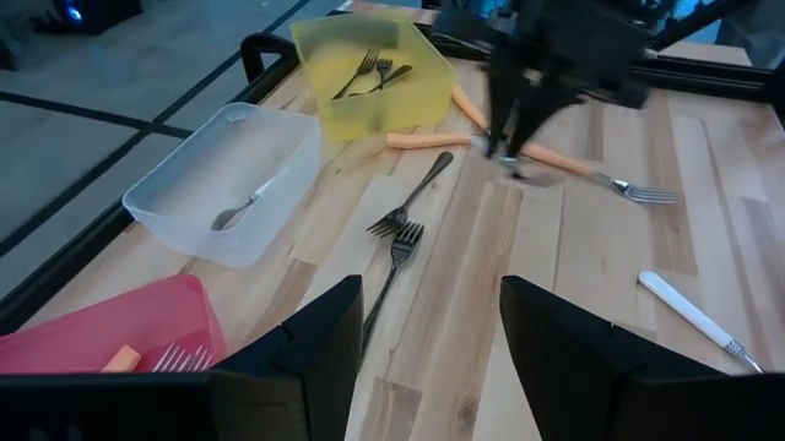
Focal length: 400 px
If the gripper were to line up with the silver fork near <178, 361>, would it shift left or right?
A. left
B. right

A. left

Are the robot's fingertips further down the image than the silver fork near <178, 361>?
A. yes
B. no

B. no

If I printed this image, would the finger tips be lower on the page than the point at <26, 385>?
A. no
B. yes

A. no

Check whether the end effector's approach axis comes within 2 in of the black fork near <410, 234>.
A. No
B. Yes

A. No

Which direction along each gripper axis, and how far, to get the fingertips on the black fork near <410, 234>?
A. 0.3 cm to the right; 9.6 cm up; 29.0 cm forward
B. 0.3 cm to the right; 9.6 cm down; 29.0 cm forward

B. 0.3 cm to the right; 9.6 cm down; 29.0 cm forward

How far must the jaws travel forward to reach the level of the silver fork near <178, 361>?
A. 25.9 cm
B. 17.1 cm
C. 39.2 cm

B. 17.1 cm

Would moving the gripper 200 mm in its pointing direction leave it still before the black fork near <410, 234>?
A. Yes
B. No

A. Yes

